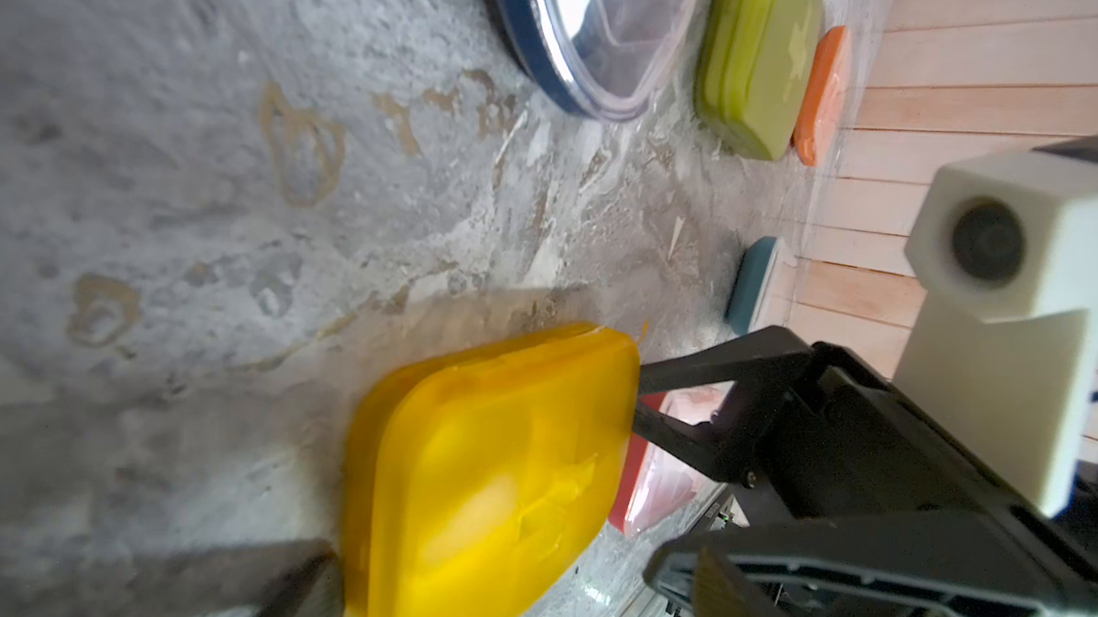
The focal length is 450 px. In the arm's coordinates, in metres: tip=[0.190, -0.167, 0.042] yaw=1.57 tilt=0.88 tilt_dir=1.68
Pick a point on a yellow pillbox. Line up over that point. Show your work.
Yellow pillbox: pixel (492, 494)
Spot straight below the gripper: (483, 544)
Error right in the picture ≈ 0.003 m
Error up in the picture ≈ 0.011 m
Picture right, in the arm's axes = (cos(yaw), sin(yaw)) = (cos(1.57), sin(1.57)) = (0.001, 1.000)
Picture up, in the arm's axes = (-sin(yaw), cos(yaw)) = (-1.000, 0.001)
Move = error right × picture right + error up × picture up = 0.003 × (0.001, 1.000) + 0.011 × (-1.000, 0.001) = (-0.011, 0.003) m
Goal = tip + move = (0.190, -0.167) + (-0.011, 0.003) = (0.179, -0.164) m
Length of the move = √((-0.011)² + 0.003²) = 0.011 m
Lined up to begin with (within 0.02 m)? 0.011 < 0.02, so yes
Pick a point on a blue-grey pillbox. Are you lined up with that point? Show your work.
Blue-grey pillbox: pixel (756, 283)
Spot straight below the gripper: (483, 544)
Error right in the picture ≈ 0.263 m
Error up in the picture ≈ -0.008 m (measured parallel to the ground, though from here the point appears above the landing spot)
Picture right, in the arm's axes = (cos(yaw), sin(yaw)) = (cos(1.57), sin(1.57)) = (0.001, 1.000)
Picture up, in the arm's axes = (-sin(yaw), cos(yaw)) = (-1.000, 0.001)
Move = error right × picture right + error up × picture up = 0.263 × (0.001, 1.000) + (-0.008) × (-1.000, 0.001) = (0.008, 0.263) m
Goal = tip + move = (0.190, -0.167) + (0.008, 0.263) = (0.198, 0.096) m
Length of the move = √(0.008² + 0.263²) = 0.263 m
Lined up (within 0.02 m)? 0.263 ≥ 0.02, so no
